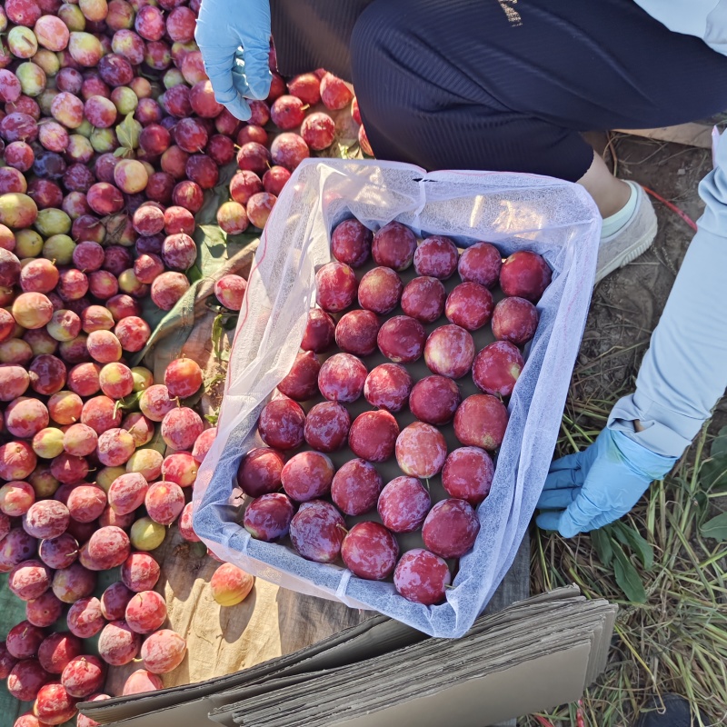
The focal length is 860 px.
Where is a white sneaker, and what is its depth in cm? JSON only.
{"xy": [628, 237], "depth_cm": 95.4}
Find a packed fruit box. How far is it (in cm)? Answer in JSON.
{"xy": [397, 386], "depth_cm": 83.3}
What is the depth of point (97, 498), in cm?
95.4
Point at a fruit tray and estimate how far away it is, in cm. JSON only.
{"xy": [284, 331], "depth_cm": 88.6}
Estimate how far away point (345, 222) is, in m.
0.92
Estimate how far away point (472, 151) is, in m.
0.85
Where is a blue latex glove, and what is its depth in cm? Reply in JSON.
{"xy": [599, 483], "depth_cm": 82.2}
